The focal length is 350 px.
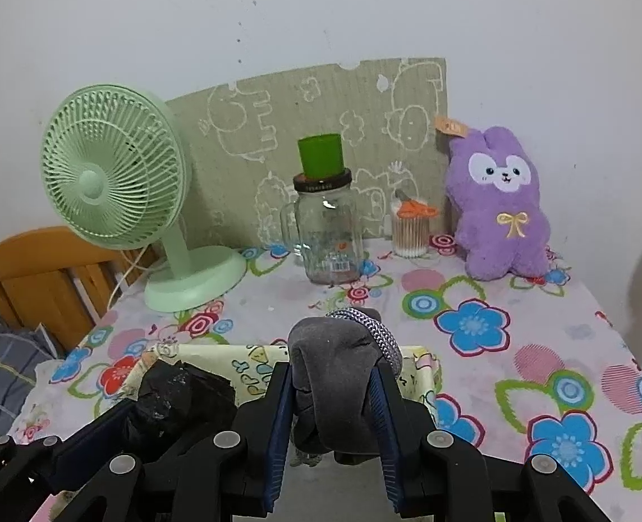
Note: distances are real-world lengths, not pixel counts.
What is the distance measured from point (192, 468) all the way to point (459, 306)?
0.354 meters

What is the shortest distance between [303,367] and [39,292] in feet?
3.160

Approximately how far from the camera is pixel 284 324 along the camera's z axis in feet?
1.283

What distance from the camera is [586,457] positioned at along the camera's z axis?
0.172m

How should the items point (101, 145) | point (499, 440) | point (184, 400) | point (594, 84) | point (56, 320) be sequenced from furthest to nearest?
1. point (56, 320)
2. point (594, 84)
3. point (101, 145)
4. point (499, 440)
5. point (184, 400)

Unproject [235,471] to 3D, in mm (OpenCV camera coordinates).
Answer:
(-20, 48, 67)

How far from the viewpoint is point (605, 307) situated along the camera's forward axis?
0.550m

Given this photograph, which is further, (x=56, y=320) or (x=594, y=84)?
(x=56, y=320)

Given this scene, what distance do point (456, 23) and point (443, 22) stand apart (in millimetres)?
19

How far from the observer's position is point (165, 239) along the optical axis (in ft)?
1.533

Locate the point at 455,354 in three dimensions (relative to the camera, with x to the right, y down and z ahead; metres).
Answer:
(0.128, 0.088, 0.303)

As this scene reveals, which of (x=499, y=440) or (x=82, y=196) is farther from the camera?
(x=82, y=196)

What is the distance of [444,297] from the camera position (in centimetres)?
38.5

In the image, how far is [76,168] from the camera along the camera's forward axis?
311mm

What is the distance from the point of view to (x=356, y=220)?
42.1 cm

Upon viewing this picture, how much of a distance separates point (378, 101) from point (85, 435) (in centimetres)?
50.1

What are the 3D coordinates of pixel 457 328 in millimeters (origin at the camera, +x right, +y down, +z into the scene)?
(141, 68, 335)

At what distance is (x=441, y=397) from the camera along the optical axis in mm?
261

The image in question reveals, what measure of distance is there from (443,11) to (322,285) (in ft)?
1.421

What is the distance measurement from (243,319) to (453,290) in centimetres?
25.7

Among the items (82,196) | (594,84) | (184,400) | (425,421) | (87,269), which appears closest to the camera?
(425,421)

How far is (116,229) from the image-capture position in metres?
0.360
